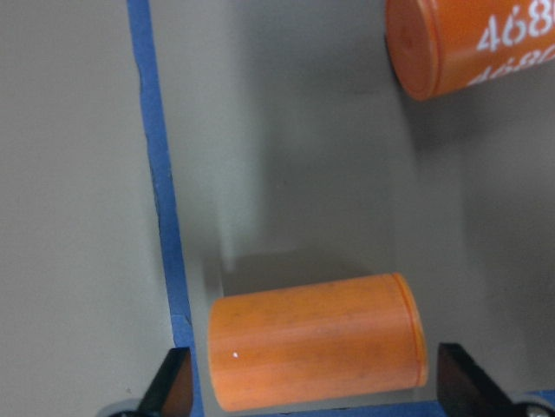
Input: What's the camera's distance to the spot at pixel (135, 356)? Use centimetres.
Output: Around 19.7 centimetres.
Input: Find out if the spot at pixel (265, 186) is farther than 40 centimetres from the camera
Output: No.
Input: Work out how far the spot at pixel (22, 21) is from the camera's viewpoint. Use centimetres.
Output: Around 18.2 centimetres.
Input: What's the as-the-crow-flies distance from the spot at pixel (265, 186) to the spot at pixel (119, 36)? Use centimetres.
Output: Around 9.5 centimetres.
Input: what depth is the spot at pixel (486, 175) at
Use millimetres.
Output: Around 183 millimetres.
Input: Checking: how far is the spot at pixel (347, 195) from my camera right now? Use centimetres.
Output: Around 18.6 centimetres.
